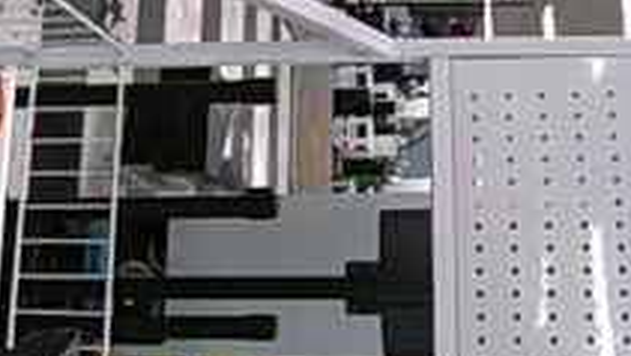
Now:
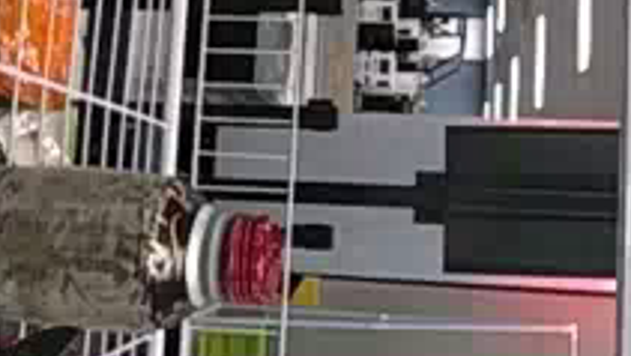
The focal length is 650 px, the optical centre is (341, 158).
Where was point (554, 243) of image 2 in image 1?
hidden
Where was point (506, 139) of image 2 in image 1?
hidden
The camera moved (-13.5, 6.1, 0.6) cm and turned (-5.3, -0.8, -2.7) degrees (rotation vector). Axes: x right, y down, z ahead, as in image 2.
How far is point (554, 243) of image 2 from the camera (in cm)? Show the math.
Same point in image 1: hidden, so can't triangulate
Estimated depth ≈ 136.7 cm
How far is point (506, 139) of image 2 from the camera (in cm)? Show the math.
Same point in image 1: hidden, so can't triangulate
Estimated depth ≈ 144.6 cm
